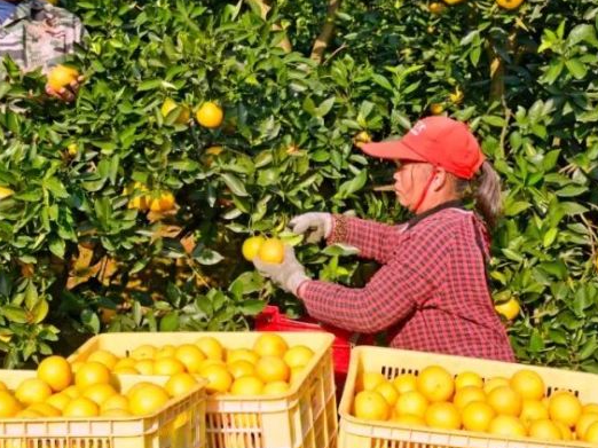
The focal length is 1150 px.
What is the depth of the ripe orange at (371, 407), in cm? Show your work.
Edge pixels: (353, 406), (389, 406)
True size: about 8.1 cm
Apparent size = 389 - 353 = 36 px
Distance from the camera = focal length * true size / apparent size = 1150 * 8.1 / 36 = 258.8 cm
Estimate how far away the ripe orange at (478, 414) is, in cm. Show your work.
Edge pixels: (461, 415), (495, 415)
True size: about 7.6 cm
Apparent size = 495 - 461 = 34 px
Distance from the camera = focal length * true size / apparent size = 1150 * 7.6 / 34 = 257.1 cm
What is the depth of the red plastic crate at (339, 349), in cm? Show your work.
Edge pixels: (255, 316), (345, 383)
True size: about 31.3 cm
Apparent size = sqrt((345 - 255)^2 + (383 - 316)^2) = 112 px
Distance from the camera = focal length * true size / apparent size = 1150 * 31.3 / 112 = 321.4 cm
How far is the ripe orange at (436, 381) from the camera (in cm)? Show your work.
Edge pixels: (416, 383), (454, 383)
True size: about 8.8 cm
Apparent size = 454 - 416 = 38 px
Distance from the camera = focal length * true size / apparent size = 1150 * 8.8 / 38 = 266.3 cm
